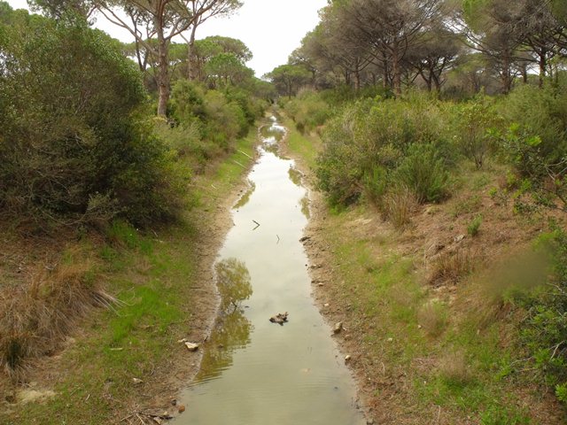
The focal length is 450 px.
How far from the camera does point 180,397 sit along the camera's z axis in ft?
21.8

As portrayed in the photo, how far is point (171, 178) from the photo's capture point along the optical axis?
12.4 meters

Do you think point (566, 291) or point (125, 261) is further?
point (125, 261)

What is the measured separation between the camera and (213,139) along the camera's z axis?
23500 millimetres

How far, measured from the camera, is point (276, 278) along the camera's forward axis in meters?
10.9

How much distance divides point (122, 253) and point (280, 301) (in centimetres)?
368

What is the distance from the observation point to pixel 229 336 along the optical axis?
8.39 m

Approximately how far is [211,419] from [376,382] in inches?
98.2

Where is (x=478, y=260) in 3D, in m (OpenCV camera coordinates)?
(3.44, 0.85, 7.86)

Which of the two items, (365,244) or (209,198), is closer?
(365,244)

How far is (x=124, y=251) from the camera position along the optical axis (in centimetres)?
1007

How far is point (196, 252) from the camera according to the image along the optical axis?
474 inches

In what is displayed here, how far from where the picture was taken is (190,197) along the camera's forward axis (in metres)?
13.7

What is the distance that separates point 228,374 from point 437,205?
6609 mm

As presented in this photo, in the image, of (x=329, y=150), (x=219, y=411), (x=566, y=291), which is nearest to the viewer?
(x=566, y=291)

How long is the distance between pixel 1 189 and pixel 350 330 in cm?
738

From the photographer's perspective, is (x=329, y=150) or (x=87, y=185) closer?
(x=87, y=185)

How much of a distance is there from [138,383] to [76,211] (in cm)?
495

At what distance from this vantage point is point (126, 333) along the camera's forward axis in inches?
299

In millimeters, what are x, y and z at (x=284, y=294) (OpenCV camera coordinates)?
(30, 1854, 10094)

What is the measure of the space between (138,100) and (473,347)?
953 cm

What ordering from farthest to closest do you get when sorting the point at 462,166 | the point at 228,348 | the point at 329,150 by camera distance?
1. the point at 329,150
2. the point at 462,166
3. the point at 228,348

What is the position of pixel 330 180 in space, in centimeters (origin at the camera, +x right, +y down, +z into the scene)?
(153, -106, 1464)
